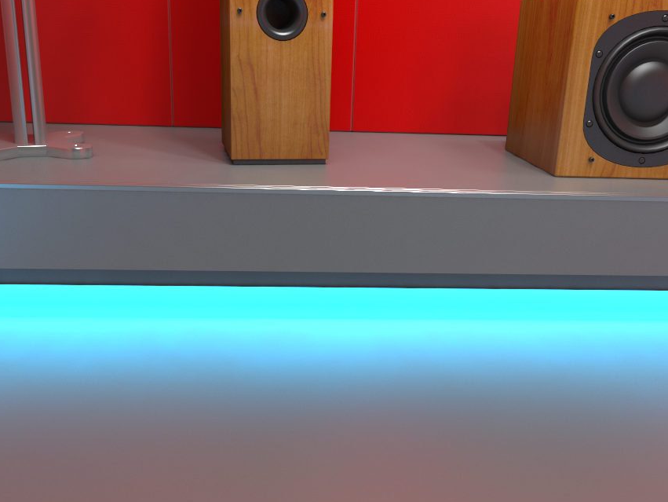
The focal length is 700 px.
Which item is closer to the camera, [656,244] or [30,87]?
[656,244]

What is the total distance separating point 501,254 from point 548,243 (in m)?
0.09

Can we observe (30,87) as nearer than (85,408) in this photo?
No

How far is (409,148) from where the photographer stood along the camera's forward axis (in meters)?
1.73

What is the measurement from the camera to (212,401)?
3.30 ft

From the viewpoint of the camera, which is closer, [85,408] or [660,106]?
[85,408]

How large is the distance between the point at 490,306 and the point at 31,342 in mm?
856

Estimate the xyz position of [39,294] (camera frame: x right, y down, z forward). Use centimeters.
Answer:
(-58, 9, 138)

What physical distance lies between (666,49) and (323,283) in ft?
2.72

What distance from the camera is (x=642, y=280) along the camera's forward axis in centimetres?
153

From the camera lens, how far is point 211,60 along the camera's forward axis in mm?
1901

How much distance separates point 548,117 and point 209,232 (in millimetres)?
751

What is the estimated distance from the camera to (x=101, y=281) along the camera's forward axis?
145 centimetres

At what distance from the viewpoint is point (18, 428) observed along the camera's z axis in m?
0.92

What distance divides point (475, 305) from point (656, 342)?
34 centimetres

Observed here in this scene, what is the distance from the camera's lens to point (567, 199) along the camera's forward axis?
125 centimetres

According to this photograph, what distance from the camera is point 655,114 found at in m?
1.40

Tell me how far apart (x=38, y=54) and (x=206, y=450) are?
944 mm

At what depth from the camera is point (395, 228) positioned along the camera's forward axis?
49.2 inches

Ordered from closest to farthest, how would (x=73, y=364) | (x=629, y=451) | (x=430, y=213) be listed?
(x=629, y=451)
(x=73, y=364)
(x=430, y=213)

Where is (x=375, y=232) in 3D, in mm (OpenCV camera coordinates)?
(75, -32, 1248)

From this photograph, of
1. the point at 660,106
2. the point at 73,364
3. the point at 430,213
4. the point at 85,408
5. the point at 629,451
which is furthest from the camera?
the point at 660,106

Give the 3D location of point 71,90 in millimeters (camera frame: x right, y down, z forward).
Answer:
(-714, -435, 1902)
